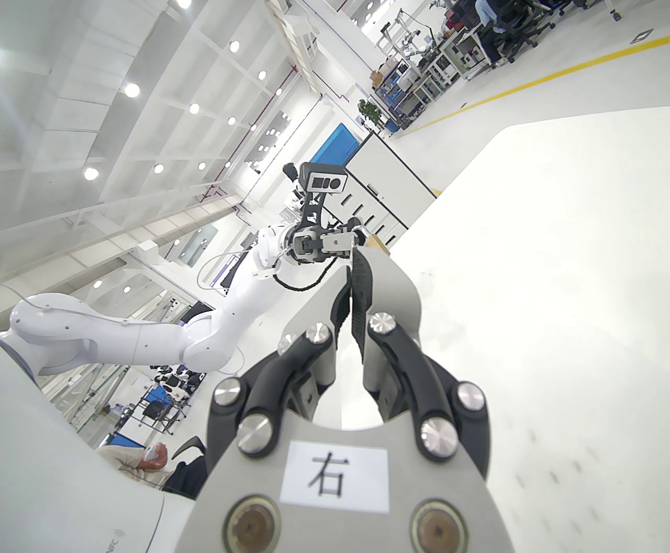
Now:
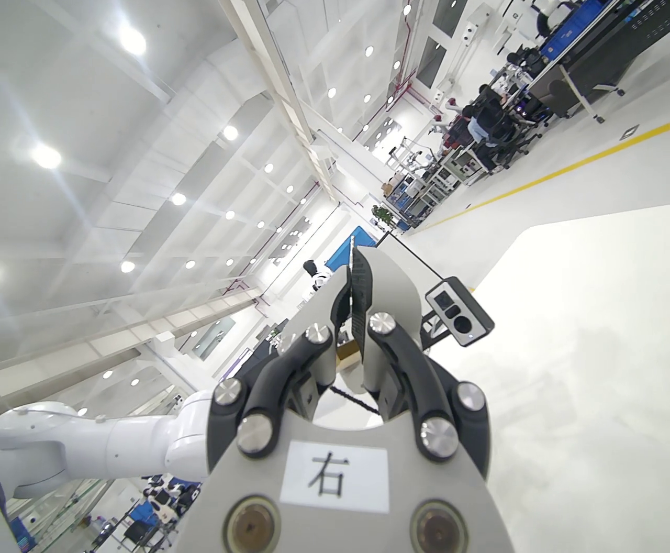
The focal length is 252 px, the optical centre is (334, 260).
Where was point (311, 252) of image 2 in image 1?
[291, 155]
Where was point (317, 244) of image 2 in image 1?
[298, 146]
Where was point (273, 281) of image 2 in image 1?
[252, 187]
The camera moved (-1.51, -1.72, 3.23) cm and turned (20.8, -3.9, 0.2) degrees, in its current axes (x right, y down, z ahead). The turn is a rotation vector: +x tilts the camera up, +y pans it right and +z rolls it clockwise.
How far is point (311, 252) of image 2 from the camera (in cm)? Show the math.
Same point in image 1: (291, 155)
Lens distortion: small
With the camera's turn undone = (291, 155) rotated by (-20.8, 3.9, -0.2) degrees = (311, 253)
Parallax in y = 253 - 252 = 1 px, too small to triangulate
Estimated depth ≈ 698.1 cm
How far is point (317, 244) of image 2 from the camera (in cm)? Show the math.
Same point in image 1: (298, 146)
Lens distortion: small
With the camera's turn undone = (298, 146) rotated by (-20.8, 3.9, -0.2) degrees = (318, 245)
Parallax in x = 318 - 317 = 1 px, too small to triangulate
Estimated depth ≈ 699.1 cm
